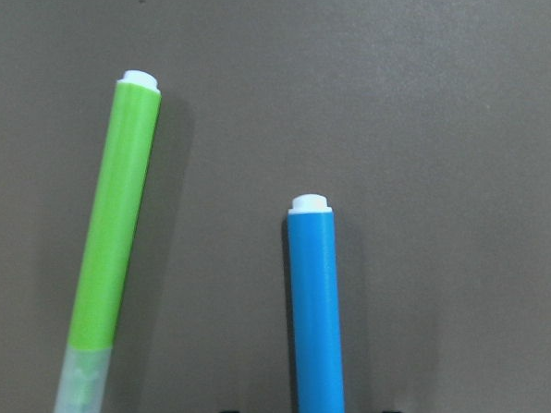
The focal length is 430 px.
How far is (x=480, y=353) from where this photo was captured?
0.151 metres

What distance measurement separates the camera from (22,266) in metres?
0.158

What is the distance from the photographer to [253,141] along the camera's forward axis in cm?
15.6

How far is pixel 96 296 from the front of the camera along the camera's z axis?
0.144 meters

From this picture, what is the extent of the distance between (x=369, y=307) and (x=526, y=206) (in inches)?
2.61

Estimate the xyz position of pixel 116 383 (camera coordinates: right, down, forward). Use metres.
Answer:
(-0.058, 0.065, 0.156)

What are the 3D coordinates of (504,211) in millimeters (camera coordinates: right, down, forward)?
(81, 2, 152)

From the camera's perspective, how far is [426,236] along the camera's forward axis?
153 mm

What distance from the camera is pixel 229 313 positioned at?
0.508 ft

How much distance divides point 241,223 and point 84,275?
0.186 feet

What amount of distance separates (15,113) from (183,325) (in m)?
0.102

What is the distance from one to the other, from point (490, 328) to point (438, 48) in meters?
0.102

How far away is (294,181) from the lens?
0.509 feet

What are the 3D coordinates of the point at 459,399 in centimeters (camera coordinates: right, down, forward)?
(6.5, 6.8, 15.1)

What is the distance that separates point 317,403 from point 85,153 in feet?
0.395

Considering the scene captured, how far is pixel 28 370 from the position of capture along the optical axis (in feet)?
0.515

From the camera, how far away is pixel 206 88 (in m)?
0.157

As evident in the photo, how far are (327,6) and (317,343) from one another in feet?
0.394
